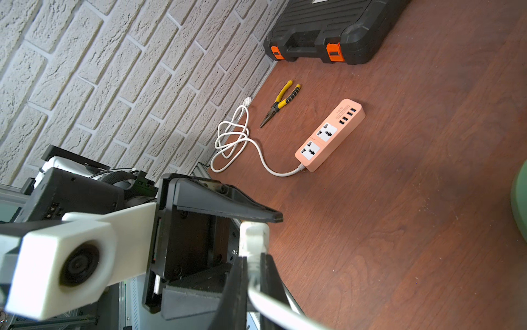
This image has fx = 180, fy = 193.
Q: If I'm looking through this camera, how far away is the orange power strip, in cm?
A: 38.2 centimetres
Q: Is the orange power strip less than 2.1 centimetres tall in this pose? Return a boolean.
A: false
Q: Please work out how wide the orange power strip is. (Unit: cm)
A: 5.6 centimetres
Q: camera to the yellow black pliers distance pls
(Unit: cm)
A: 56.0 centimetres
